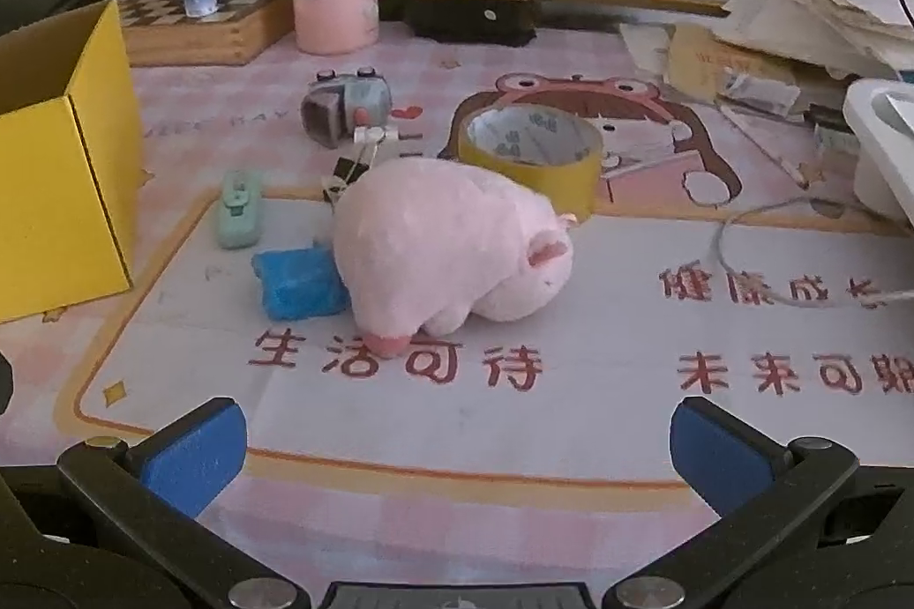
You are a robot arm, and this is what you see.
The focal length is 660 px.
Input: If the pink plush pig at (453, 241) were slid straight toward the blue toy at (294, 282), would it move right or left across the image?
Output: left
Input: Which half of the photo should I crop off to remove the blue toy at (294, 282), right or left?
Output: left
